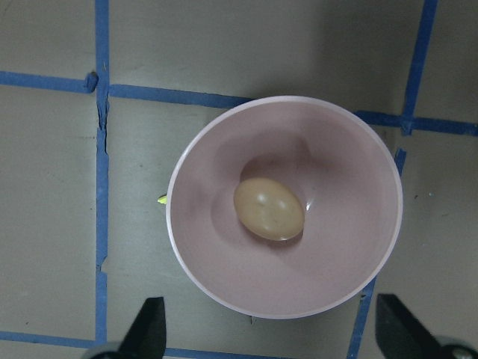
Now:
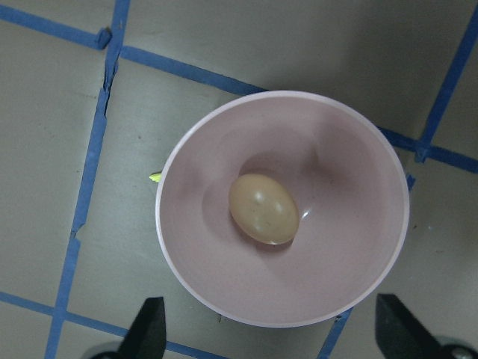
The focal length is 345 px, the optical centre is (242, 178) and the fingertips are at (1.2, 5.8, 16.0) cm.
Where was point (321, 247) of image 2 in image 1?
[330, 233]
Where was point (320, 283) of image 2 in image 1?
[335, 267]
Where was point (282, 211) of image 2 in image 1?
[286, 207]
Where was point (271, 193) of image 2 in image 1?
[272, 192]
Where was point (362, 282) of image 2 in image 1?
[373, 258]
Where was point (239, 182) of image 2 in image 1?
[241, 188]
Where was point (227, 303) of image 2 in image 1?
[252, 303]
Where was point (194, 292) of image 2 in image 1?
[219, 299]
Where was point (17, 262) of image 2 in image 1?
[52, 305]
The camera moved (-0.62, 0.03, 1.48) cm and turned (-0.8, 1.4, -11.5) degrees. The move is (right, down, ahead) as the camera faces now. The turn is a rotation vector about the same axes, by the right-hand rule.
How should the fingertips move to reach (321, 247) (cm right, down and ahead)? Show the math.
Same point in image 1: (330, 233)
Lens distortion: small
With the camera's turn undone = (330, 233) rotated by (0.8, -1.4, 11.5) degrees = (309, 243)
Disparity in x = 309 - 321 = -12 px
Pixels from centre = 309 - 242 = 67 px
Depth = (focal length × move right - pixels from centre × move ahead) / disparity = (345 × (-0.62) - 67 × 1.48) / (-12) = (-213.9 - 99.16) / (-12) = -313.06 / (-12) = 26.1 cm
Right of the camera = (x - centre x) × depth / focal length = (321 - 242) × 26.1 / 345 = 6.0 cm
Down from the camera = (y - centre y) × depth / focal length = (247 - 178) × 26.1 / 345 = 5.2 cm
From the fingertips = (right, down, depth) - fingertips = (6.0, 5.2, 26.1) - (1.2, 5.8, 16.0) = (4.8, -0.6, 10.1) cm
Would closing now pinch that exact spot? no
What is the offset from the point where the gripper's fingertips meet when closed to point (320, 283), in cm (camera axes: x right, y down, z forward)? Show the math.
Same point in image 1: (335, 267)
Lens distortion: small
With the camera's turn undone = (335, 267) rotated by (0.8, -1.4, 11.5) degrees = (307, 277)
Disparity in x = 307 - 320 = -13 px
Pixels from centre = 307 - 242 = 65 px
Depth = (focal length × move right - pixels from centre × move ahead) / disparity = (345 × (-0.62) - 65 × 1.48) / (-13) = (-213.9 - 96.2) / (-13) = -310.1 / (-13) = 23.9 cm
Right of the camera = (x - centre x) × depth / focal length = (320 - 242) × 23.9 / 345 = 5.4 cm
Down from the camera = (y - centre y) × depth / focal length = (283 - 178) × 23.9 / 345 = 7.3 cm
From the fingertips = (right, down, depth) - fingertips = (5.4, 7.3, 23.9) - (1.2, 5.8, 16.0) = (4.2, 1.5, 7.9) cm
Would closing now pinch that exact spot? no
